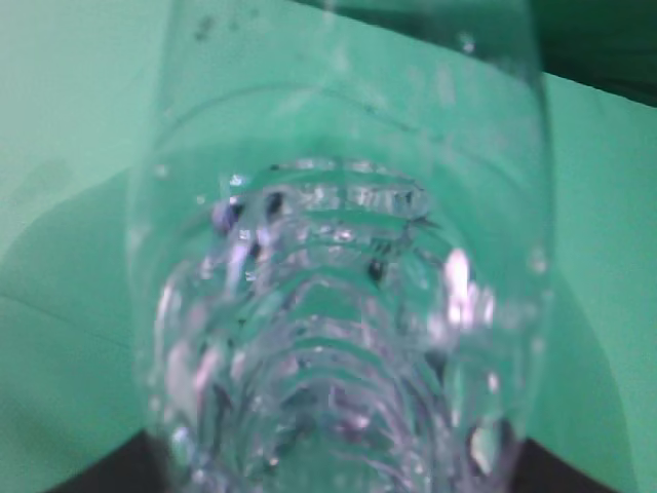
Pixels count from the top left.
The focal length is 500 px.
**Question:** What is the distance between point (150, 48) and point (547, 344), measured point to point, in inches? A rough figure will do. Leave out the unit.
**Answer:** 14

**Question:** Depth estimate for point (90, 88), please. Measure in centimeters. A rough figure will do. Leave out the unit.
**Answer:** 38

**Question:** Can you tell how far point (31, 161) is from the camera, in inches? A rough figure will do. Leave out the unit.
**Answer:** 13

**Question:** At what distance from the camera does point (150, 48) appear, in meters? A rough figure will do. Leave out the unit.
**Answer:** 0.41

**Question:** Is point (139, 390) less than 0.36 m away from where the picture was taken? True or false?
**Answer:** true

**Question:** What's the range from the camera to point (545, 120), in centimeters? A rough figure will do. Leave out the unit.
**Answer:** 41

